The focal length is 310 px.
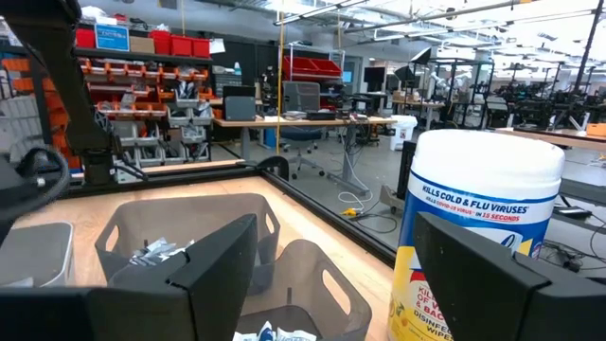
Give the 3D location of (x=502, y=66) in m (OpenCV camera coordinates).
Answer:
(3.115, -1.653, 4.755)

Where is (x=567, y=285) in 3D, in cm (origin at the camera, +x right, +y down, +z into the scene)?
(5.0, 2.1, 5.7)

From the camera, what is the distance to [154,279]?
0.196 ft

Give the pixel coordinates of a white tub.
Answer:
(480, 229)

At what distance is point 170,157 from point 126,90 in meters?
0.550

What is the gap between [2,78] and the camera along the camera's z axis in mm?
2061

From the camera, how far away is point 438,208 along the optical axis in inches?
9.05

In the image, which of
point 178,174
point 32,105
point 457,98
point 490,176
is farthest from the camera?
point 457,98

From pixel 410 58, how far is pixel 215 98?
4.069 metres

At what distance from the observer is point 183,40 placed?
208.1 cm

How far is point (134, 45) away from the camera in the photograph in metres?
1.984

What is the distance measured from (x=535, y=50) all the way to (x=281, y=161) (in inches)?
222.18

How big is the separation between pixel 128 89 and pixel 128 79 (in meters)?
0.071

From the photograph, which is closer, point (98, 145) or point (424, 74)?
point (98, 145)

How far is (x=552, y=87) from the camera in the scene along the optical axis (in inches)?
170.63

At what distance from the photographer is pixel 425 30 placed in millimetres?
4979

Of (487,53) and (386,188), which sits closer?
(386,188)

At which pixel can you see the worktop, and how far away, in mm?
(303, 222), 554 mm

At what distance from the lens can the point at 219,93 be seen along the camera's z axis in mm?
2558
